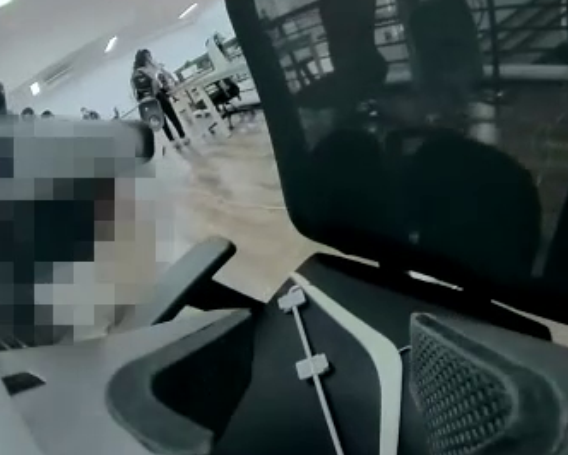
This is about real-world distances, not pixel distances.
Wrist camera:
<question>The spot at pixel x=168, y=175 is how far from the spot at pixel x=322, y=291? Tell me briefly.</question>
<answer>roughly 314.4 cm</answer>
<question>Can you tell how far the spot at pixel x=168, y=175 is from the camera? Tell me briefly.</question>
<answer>The spot at pixel x=168, y=175 sits about 313.9 cm away.</answer>
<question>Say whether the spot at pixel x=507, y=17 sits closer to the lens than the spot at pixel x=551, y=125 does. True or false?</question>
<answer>True</answer>
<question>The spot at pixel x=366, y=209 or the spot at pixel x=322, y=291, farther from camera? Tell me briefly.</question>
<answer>The more distant is the spot at pixel x=322, y=291.</answer>
